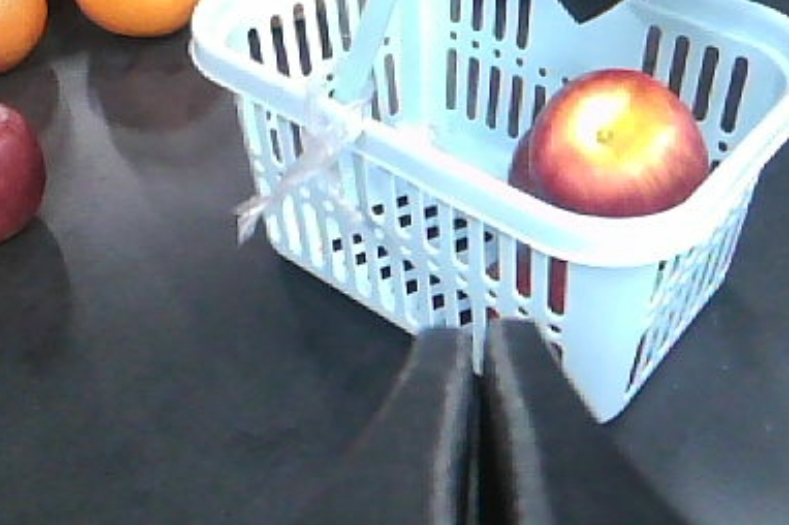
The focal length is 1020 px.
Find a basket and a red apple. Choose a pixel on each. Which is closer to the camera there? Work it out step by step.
Basket: at (358, 54), depth: about 41.5 cm
Red apple: at (618, 149), depth: about 46.9 cm
Comparison: 41.5 < 46.9
Answer: basket
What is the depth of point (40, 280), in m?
0.56
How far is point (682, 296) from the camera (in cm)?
48.5
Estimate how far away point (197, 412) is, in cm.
49.3
